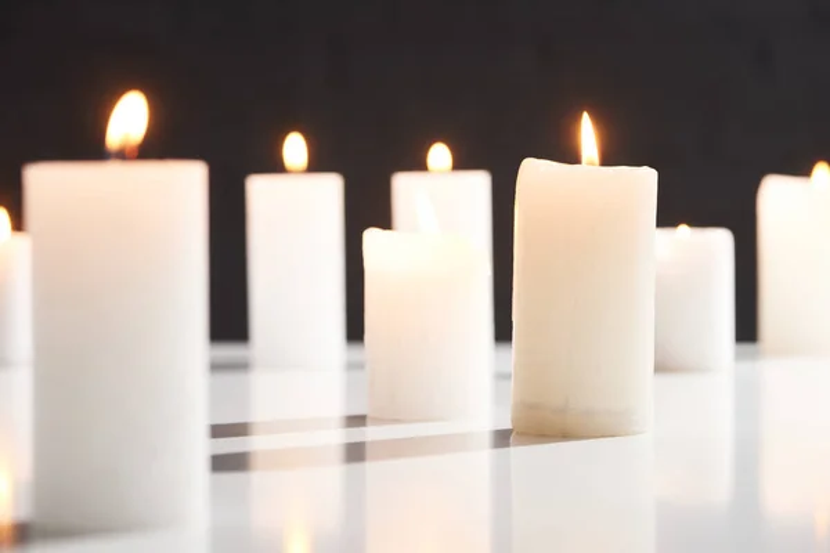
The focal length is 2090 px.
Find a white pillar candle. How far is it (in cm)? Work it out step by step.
Location: (119, 342)
Opposite edges: (119, 105), (123, 528)
Size in pixels = √((123 − 119)² + (528 − 105)²) = 423 px
Physical size ≈ 16.0 cm
Depth = focal length × physical size / size in pixels = 2090 × 16.0 / 423 = 79.1 cm
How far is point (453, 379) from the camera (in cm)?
108.4
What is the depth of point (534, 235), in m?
1.012
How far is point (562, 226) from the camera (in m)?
1.003
